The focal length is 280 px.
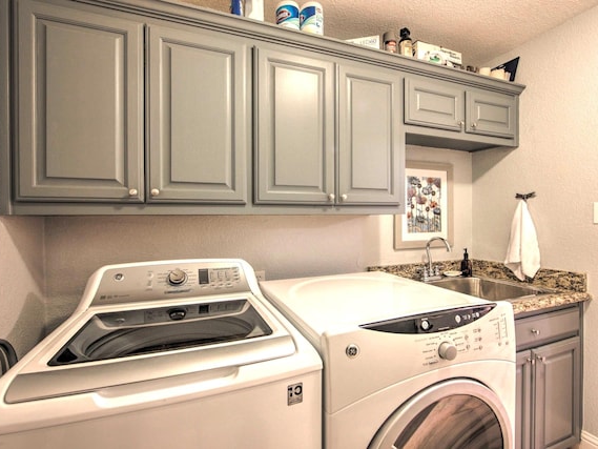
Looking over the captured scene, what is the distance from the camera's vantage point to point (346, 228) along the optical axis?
6.13 feet

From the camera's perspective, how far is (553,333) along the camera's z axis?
1.59 meters

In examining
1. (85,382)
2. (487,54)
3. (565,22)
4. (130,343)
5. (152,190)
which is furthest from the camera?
(487,54)

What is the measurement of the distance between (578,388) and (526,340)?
591mm

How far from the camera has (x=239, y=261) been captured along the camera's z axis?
51.4 inches

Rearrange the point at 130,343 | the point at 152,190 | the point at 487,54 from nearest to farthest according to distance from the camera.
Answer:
the point at 130,343 → the point at 152,190 → the point at 487,54

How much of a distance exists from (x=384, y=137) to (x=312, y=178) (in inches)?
19.0

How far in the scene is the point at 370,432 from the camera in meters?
0.83

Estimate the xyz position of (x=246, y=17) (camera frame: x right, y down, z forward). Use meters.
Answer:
(-0.24, -0.93, 1.26)

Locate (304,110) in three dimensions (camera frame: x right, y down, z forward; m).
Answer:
(0.02, -0.54, 1.34)

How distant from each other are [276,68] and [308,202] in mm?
628

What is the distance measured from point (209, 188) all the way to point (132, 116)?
39 cm

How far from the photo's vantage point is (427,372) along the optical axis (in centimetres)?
91

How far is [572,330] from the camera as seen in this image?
5.47 ft

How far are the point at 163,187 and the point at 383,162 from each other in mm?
1092

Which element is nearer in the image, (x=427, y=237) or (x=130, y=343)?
(x=130, y=343)

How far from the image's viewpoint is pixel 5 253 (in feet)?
2.95

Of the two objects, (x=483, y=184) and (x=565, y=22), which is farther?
(x=483, y=184)

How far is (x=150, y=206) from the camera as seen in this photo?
1117mm

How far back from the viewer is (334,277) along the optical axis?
5.02 feet

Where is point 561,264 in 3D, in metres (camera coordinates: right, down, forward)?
(1.59, 0.24, 1.79)

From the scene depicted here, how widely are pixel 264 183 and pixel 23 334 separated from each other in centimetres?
109

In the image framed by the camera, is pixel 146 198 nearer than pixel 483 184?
Yes
